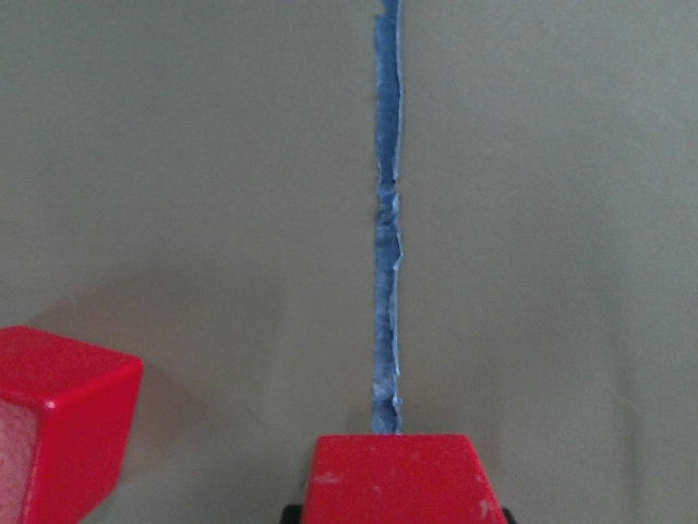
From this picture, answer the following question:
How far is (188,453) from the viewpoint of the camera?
17.7cm

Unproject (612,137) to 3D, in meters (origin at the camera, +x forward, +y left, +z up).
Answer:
(0.163, -0.085, 0.040)

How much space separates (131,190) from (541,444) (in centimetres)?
16.5

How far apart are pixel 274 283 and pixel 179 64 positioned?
82mm

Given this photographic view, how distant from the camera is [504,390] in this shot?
168 millimetres

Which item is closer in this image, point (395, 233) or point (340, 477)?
point (340, 477)

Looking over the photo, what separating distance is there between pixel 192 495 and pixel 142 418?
32 millimetres

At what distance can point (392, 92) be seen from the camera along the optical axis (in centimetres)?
16.8

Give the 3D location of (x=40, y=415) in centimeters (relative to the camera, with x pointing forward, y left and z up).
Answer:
(12.7, 7.8, -3.9)

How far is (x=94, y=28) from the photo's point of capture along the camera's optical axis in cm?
17.5

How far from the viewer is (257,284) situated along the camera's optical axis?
0.17m

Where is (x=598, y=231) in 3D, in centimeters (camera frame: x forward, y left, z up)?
(16.5, -8.1, 0.9)

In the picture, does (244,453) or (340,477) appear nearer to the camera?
(340,477)

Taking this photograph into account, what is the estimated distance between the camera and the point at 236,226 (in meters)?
0.17

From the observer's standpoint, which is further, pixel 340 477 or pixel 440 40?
pixel 440 40

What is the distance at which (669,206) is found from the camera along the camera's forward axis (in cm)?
16.3

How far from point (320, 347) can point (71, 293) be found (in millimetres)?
91

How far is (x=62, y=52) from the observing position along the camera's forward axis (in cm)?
17.7

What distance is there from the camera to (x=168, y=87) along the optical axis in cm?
17.4

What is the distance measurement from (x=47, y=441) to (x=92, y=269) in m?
0.07

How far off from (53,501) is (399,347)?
110 millimetres
